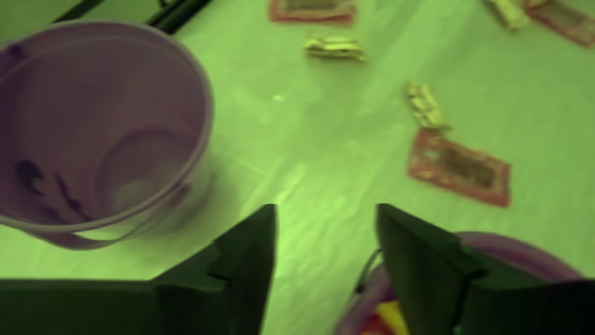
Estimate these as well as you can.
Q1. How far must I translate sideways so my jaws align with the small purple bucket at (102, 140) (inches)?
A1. Just about 7.4 inches left.

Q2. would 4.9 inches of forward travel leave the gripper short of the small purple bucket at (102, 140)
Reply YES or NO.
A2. YES

